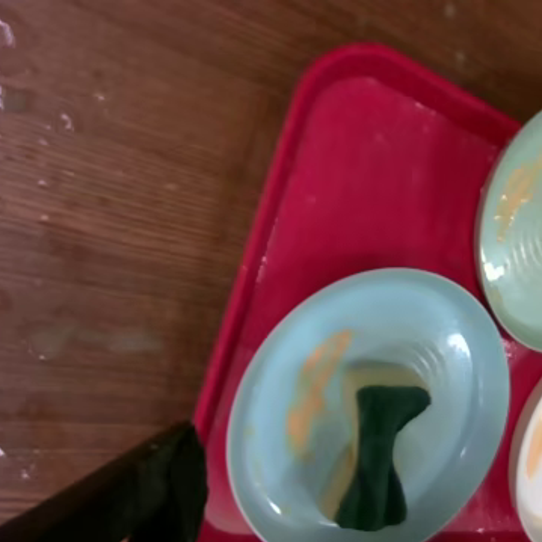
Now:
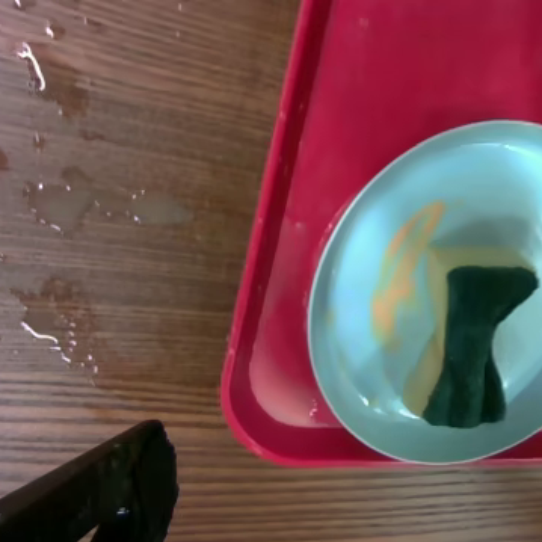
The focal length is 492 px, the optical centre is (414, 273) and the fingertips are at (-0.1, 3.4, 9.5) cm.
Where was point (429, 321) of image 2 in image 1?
[344, 433]
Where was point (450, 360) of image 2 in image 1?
[361, 467]
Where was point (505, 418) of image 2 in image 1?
[406, 521]
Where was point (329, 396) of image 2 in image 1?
[243, 506]
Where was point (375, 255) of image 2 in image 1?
[290, 375]
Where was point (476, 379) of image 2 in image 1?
[380, 485]
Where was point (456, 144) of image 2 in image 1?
[363, 285]
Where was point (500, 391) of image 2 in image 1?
[401, 496]
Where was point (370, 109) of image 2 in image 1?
[308, 259]
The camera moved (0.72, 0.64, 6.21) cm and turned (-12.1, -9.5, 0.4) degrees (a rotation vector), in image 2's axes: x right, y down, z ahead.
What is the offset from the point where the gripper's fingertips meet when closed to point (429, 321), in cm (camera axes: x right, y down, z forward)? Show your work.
In image 1: (344, 433)
Lens distortion: small
Without the rotation = (344, 433) rotated by (12.1, 9.5, -0.4) degrees = (428, 323)
Shift in y = 323 - 321 = 2 px, too small to triangulate
Estimated depth ~ 25.8 cm
Right of the camera = (x - centre x) * depth / focal length = (429 - 414) * 25.8 / 492 = 0.8 cm
Down from the camera = (y - centre y) * depth / focal length = (321 - 273) * 25.8 / 492 = 2.5 cm
From the fingertips = (right, down, depth) - fingertips = (0.8, 2.5, 25.8) - (-0.1, 3.4, 9.5) = (0.9, -0.9, 16.3) cm
Between the fingers? no
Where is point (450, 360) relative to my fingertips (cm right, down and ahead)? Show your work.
In image 1: (361, 467)
Lens distortion: small
Without the rotation = (361, 467) rotated by (12.1, 9.5, -0.4) degrees = (445, 354)
Shift in y = 354 - 360 = -6 px, too small to triangulate
Estimated depth ~ 26.4 cm
Right of the camera = (x - centre x) * depth / focal length = (450 - 414) * 26.4 / 492 = 1.9 cm
Down from the camera = (y - centre y) * depth / focal length = (360 - 273) * 26.4 / 492 = 4.7 cm
From the fingertips = (right, down, depth) - fingertips = (1.9, 4.7, 26.4) - (-0.1, 3.4, 9.5) = (2.0, 1.3, 16.9) cm
Between the fingers? no
